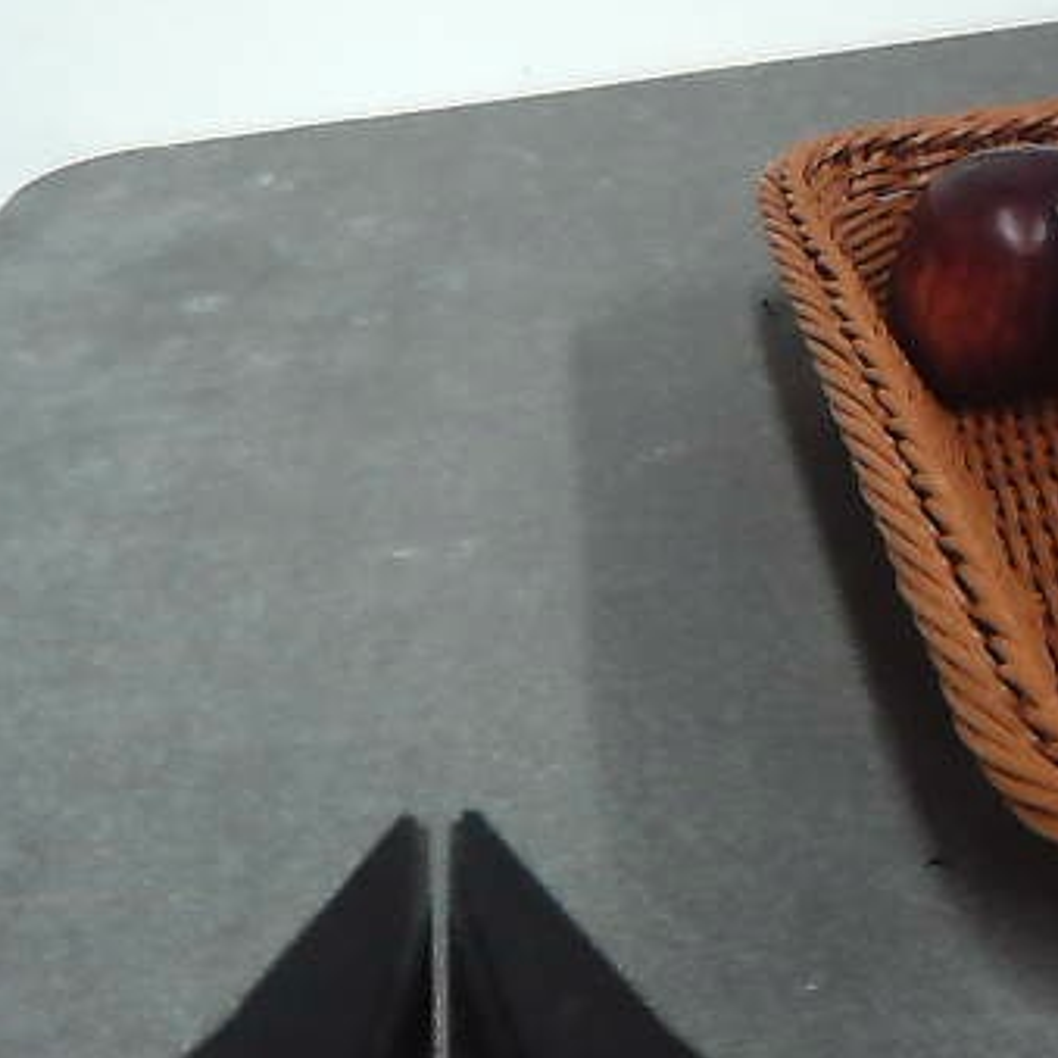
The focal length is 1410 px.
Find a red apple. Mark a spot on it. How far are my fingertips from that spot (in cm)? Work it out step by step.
Where the fingertips would meet: pixel (452, 857), depth ≈ 12.3 cm
Red apple: pixel (1018, 273), depth ≈ 34.2 cm
Ahead = object depth - fingertip depth = 34.2 - 12.3 = 21.9 cm
Right of the fingertips ≈ 13.8 cm
Down from the fingertips ≈ -8.8 cm
Total distance = √(ahead² + right² + down²) = √(21.9² + 13.8² + (-8.8)²) = 27.3 cm
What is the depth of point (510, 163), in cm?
65.0
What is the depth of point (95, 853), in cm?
30.2
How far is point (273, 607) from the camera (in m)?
0.37
